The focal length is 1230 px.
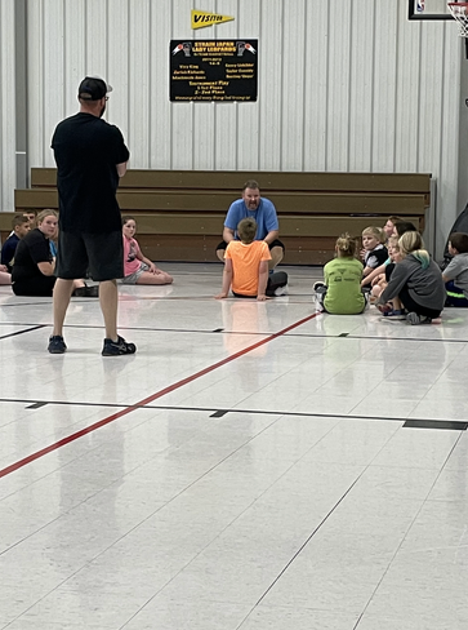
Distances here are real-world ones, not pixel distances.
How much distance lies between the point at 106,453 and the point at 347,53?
12.8 meters

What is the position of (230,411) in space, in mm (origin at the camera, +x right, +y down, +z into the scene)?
(-21, 515, 6583)

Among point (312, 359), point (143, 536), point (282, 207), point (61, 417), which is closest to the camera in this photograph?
point (143, 536)

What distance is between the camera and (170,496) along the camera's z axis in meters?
4.79

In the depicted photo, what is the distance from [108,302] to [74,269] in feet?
1.09

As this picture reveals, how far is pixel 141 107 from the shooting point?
1810 centimetres

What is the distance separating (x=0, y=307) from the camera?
11.6m

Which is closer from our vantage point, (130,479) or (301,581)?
(301,581)

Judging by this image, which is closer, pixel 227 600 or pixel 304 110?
pixel 227 600

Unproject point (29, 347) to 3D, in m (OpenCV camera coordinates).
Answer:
(-1.49, 0.24, 8.94)

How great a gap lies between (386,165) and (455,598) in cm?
1422

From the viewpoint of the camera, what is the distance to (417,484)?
4.99 meters

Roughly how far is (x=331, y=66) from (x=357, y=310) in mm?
7130

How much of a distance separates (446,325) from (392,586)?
6.87 meters

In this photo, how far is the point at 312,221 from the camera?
16877mm

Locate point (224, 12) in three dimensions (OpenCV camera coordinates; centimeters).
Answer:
(-13, -434, 1767)

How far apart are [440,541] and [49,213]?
7961mm

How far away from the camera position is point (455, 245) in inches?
445

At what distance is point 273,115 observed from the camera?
58.2 ft

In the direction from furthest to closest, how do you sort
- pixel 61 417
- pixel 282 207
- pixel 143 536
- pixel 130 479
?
pixel 282 207, pixel 61 417, pixel 130 479, pixel 143 536

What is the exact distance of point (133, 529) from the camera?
14.2 ft

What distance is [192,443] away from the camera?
5.78 meters

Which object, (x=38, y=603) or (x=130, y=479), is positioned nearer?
(x=38, y=603)
